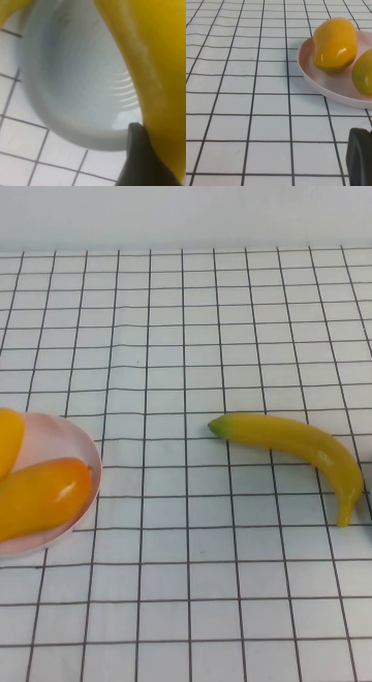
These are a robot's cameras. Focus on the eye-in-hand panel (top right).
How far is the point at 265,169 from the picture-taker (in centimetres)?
22.7

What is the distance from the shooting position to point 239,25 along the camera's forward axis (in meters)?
0.463

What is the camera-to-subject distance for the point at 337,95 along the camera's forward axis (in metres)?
0.275

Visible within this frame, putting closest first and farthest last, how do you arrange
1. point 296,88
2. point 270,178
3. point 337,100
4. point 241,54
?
point 270,178 → point 337,100 → point 296,88 → point 241,54

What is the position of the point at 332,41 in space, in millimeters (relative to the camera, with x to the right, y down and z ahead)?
(69, -67, 308)

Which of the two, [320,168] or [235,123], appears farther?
[235,123]

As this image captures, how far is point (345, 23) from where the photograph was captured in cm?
33.3

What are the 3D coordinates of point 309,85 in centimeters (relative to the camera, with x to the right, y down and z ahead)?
(4.2, -1.0, 32.5)

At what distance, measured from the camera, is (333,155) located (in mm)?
240

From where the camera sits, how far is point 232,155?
239mm

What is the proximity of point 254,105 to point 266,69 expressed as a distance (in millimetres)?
78

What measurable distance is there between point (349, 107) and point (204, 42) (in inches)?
10.66

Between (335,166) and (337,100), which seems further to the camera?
(337,100)

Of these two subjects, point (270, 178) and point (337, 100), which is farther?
point (337, 100)

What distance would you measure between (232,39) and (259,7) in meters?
0.151

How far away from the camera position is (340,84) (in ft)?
1.054

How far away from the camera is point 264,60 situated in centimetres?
37.2

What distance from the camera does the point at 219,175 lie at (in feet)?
0.730

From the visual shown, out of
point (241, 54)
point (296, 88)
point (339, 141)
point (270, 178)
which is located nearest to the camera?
point (270, 178)

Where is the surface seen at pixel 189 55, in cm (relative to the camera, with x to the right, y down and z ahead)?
(-14.4, -6.0, 37.9)

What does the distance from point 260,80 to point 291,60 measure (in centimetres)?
6.9

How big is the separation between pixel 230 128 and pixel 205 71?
0.394ft

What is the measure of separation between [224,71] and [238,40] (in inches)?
3.75
